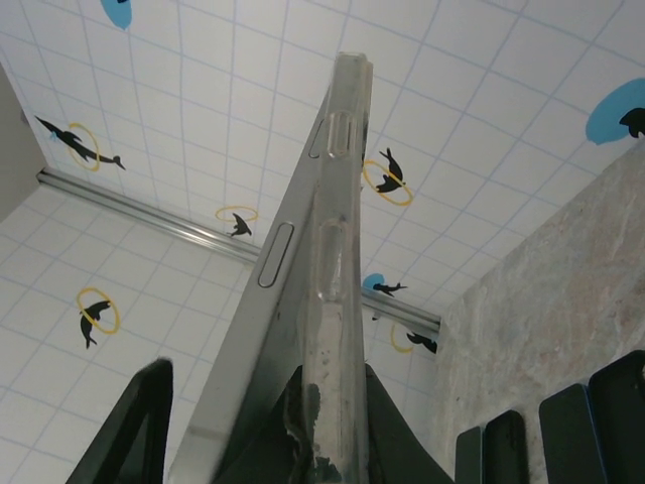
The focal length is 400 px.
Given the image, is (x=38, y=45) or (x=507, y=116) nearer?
(x=507, y=116)

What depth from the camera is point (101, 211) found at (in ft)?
2.885

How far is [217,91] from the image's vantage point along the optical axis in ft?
1.965

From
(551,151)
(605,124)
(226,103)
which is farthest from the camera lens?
(226,103)

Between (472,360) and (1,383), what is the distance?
0.794m

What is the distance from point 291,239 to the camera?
4.02 inches

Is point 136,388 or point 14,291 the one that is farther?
point 14,291

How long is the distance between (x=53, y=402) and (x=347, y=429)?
797 mm

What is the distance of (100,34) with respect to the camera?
0.579 m

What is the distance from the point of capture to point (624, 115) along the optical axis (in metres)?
0.453

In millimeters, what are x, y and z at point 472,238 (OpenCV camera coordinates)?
(252, -7, 682)

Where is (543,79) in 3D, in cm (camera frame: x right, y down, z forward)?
(25.0, -18.8, 45.0)

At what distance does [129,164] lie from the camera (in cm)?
79.5

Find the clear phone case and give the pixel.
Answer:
(339, 262)

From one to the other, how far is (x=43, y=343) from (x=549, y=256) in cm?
85.8

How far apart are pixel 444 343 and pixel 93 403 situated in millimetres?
656

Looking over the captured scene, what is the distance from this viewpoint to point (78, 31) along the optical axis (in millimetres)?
585

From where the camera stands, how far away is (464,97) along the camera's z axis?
1.626 ft
